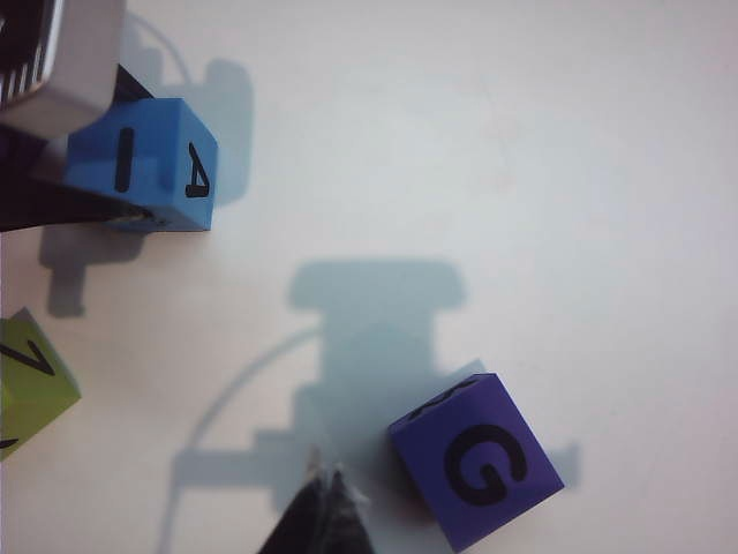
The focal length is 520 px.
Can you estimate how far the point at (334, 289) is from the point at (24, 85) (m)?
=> around 0.172 m
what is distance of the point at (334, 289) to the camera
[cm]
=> around 27.3 cm
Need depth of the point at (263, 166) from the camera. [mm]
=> around 287 mm
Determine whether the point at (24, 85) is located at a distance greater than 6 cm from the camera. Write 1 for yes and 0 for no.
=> 1
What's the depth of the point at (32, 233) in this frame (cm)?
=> around 28.2 cm
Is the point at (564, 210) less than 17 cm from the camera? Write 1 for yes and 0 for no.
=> 0
